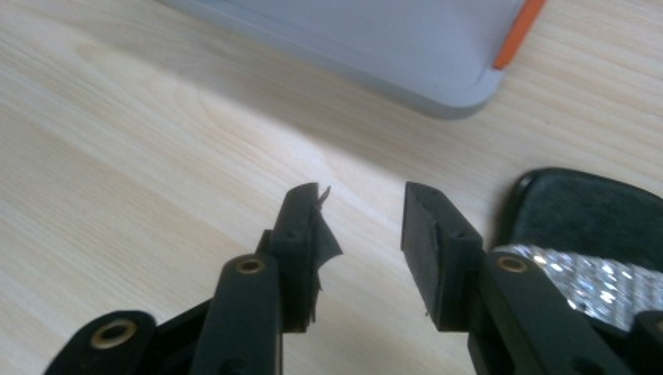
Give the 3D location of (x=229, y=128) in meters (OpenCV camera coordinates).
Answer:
(-0.056, -0.032, 0.186)

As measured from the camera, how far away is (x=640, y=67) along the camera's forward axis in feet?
0.573

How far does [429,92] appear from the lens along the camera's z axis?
0.170 meters

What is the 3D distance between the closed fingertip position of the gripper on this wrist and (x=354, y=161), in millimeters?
64

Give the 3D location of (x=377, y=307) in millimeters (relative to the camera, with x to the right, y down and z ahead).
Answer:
(21, 54, 152)

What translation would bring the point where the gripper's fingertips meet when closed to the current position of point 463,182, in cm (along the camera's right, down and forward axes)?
(5.6, -0.9, 5.3)

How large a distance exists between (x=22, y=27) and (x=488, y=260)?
0.303 m

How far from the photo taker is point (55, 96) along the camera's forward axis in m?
0.203

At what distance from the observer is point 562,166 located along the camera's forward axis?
0.163 m

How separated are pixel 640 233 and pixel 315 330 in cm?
14.1

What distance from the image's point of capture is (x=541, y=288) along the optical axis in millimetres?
62

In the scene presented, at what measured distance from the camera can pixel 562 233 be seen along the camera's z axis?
0.457ft

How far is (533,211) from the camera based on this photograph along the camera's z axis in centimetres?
14.3

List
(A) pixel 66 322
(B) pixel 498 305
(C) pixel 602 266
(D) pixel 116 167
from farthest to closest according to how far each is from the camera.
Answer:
(D) pixel 116 167, (A) pixel 66 322, (C) pixel 602 266, (B) pixel 498 305

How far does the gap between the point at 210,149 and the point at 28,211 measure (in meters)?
0.104

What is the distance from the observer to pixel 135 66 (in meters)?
0.204

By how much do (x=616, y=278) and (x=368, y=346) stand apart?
102 mm

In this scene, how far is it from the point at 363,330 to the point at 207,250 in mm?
84

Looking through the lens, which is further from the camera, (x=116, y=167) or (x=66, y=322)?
(x=116, y=167)

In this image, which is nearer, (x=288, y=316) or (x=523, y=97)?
(x=288, y=316)

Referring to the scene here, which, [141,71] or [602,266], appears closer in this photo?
[602,266]

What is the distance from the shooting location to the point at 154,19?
214 millimetres

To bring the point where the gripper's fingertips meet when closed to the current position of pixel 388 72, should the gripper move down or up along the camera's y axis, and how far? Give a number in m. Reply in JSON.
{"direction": "up", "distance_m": 0.066}

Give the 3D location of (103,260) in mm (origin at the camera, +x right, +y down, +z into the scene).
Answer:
(-115, 37, 170)

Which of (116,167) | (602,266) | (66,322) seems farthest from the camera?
(116,167)

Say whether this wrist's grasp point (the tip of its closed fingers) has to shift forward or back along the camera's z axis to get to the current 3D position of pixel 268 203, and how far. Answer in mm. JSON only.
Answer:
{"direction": "forward", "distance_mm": 59}

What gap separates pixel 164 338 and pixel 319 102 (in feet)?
0.481
